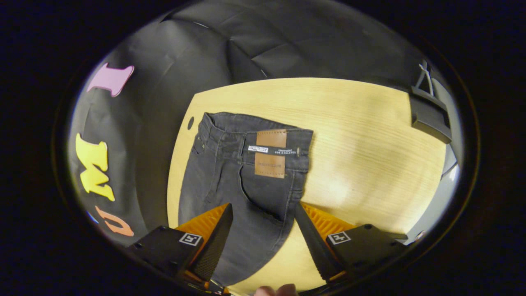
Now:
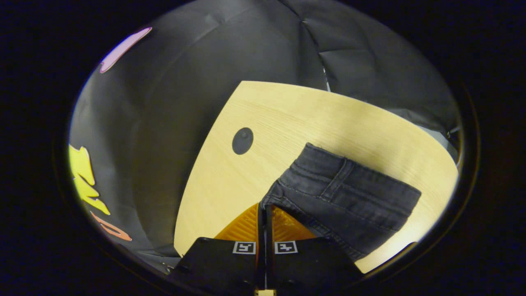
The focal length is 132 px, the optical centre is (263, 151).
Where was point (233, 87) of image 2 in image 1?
[190, 99]
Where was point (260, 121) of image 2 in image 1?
[199, 113]
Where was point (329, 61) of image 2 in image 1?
[261, 63]
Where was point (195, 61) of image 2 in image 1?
[166, 87]
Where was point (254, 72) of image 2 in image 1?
[201, 86]
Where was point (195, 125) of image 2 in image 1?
[172, 124]
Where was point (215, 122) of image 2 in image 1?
[183, 121]
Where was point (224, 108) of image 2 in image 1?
[187, 112]
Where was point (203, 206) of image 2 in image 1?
[178, 173]
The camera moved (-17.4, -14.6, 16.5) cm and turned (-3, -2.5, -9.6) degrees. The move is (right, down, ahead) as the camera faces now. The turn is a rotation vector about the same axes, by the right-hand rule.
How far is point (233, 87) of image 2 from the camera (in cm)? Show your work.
In image 1: (190, 99)
Lens distortion: too large to triangulate
Depth by eye ~ 33.0 cm
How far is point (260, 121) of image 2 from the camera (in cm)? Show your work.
In image 1: (199, 113)
Lens distortion: too large to triangulate
Depth by eye ~ 24.6 cm
